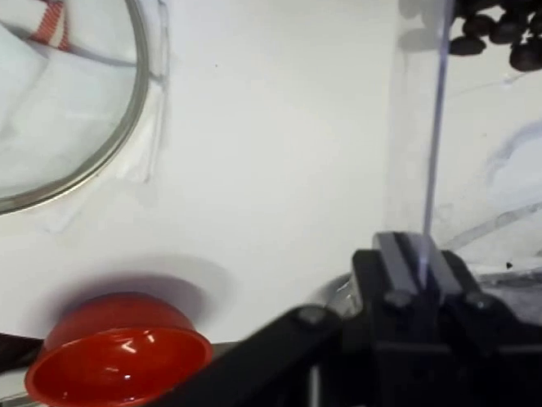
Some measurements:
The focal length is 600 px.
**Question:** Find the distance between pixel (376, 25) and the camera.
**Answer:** The estimated depth of pixel (376, 25) from the camera is 384 mm.

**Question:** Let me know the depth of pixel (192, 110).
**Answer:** In this image, the depth of pixel (192, 110) is roughly 400 mm.

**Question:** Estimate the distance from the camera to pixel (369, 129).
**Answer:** The camera is separated from pixel (369, 129) by 466 mm.

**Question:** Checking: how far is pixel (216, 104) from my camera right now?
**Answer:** The depth at pixel (216, 104) is 402 mm.

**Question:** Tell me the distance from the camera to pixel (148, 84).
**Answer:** In camera coordinates, pixel (148, 84) has a depth of 362 mm.

